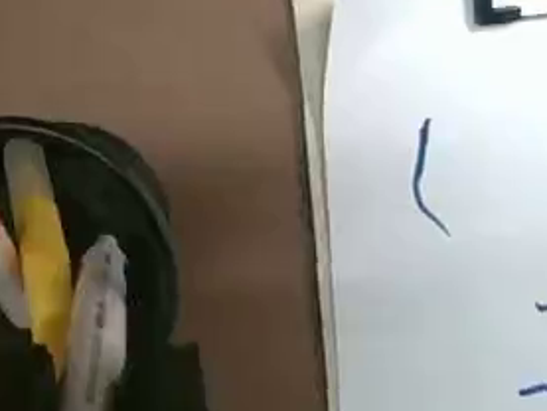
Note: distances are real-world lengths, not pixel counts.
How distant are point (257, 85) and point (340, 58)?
1.26 inches

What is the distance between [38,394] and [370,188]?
0.19 meters

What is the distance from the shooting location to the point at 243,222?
29.6 centimetres

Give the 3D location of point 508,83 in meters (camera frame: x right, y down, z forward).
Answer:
(0.085, -0.045, 0.297)

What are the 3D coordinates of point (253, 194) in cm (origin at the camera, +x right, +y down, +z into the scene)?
(-0.8, -0.4, 29.5)

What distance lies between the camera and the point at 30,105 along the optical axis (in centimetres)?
28.0

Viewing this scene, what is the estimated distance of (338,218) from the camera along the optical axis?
0.30 m

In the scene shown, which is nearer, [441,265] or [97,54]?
[97,54]

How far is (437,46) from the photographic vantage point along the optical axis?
291 mm

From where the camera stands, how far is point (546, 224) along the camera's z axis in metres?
0.31

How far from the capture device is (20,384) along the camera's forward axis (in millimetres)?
123

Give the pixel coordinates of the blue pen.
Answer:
(89, 342)

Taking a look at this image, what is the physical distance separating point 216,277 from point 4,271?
0.10 metres

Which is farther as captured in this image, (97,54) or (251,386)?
(251,386)

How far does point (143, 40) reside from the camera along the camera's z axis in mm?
282

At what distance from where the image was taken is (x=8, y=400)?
0.388 ft

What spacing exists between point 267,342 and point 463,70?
0.13 meters
